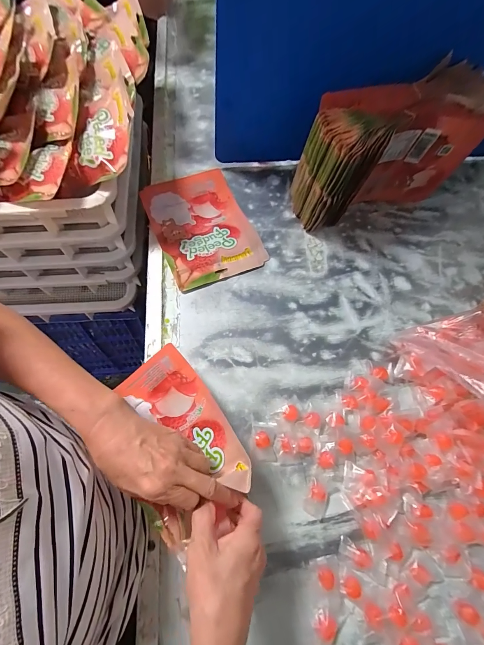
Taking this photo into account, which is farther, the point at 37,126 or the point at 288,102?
the point at 288,102

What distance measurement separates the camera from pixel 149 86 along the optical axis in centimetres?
86.0

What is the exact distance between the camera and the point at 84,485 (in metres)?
0.236

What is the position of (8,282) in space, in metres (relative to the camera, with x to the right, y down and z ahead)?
(-0.477, -0.075, 0.585)

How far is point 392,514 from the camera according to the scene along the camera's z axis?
0.344 m

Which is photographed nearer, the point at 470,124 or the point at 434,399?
the point at 434,399

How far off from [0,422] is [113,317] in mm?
544

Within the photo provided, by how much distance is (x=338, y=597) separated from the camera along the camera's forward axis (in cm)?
31.3

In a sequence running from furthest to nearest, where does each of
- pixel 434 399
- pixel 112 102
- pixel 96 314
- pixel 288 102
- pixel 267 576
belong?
pixel 96 314 > pixel 288 102 > pixel 112 102 > pixel 434 399 > pixel 267 576

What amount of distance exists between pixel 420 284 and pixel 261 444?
0.394 metres

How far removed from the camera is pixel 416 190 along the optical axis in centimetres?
60.9

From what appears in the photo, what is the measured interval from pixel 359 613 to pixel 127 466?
33.4 centimetres

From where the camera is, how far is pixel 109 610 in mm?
264

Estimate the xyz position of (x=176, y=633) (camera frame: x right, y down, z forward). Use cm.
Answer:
(-7.3, 34.8, 28.0)

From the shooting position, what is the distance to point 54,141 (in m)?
0.477

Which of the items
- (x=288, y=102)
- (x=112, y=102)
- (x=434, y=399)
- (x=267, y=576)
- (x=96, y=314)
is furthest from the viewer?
(x=96, y=314)

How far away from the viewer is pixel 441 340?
424 mm

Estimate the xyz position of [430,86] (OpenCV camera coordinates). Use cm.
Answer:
(27.2, -33.6, 50.1)

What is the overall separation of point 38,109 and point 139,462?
0.563m

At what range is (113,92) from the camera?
0.484 m

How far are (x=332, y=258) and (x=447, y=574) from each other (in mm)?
479

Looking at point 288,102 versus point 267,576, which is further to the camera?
point 288,102

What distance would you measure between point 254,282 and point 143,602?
47.0cm
